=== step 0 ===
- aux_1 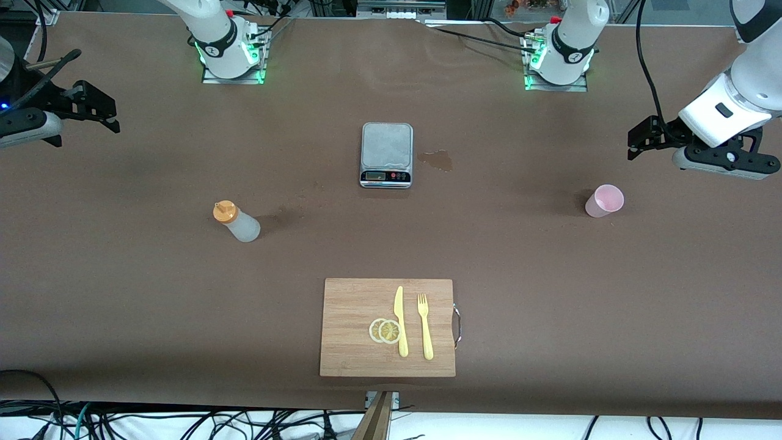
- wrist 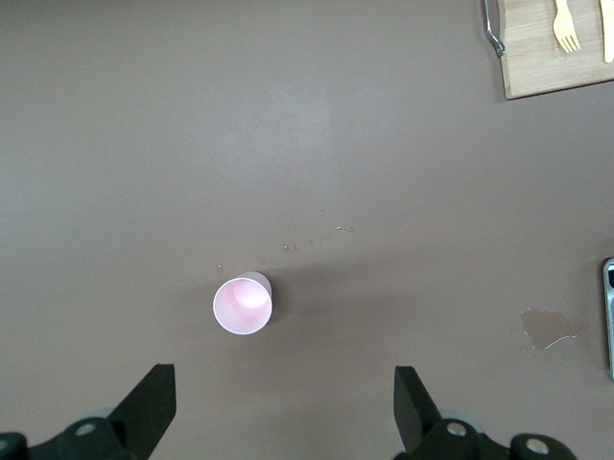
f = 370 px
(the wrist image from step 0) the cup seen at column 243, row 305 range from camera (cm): 56.0
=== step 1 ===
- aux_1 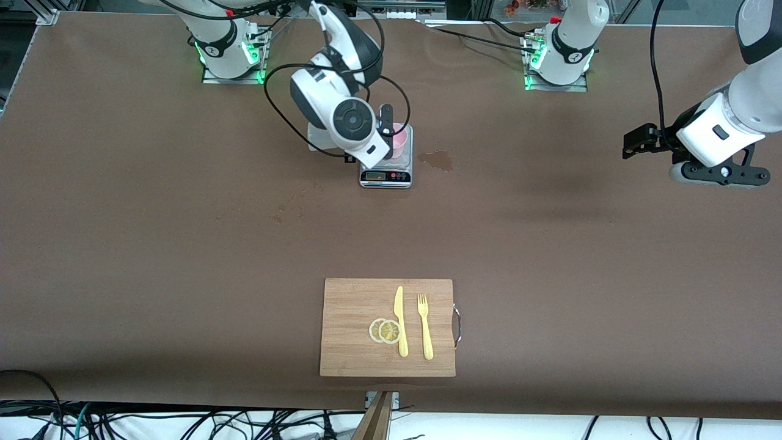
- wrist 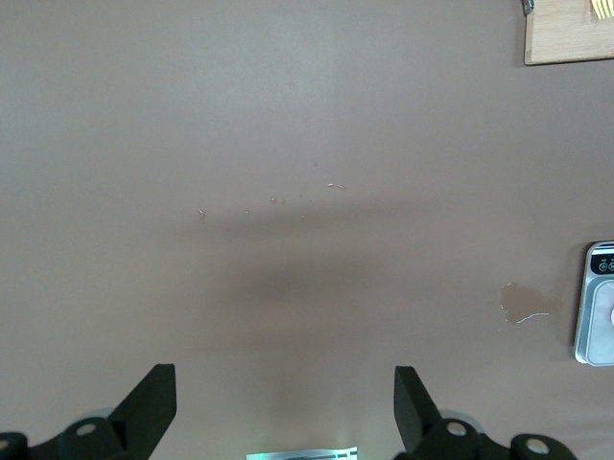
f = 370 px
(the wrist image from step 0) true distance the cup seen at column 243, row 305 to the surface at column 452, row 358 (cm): 33.4
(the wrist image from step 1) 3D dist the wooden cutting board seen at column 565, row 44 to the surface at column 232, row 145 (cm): 45.8
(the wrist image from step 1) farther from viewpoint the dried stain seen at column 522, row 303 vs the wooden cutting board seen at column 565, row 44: dried stain
